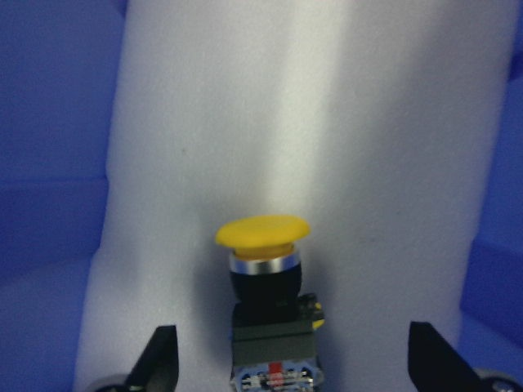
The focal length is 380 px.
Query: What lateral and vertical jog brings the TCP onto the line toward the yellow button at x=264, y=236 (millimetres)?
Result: left: 11 millimetres; up: 43 millimetres
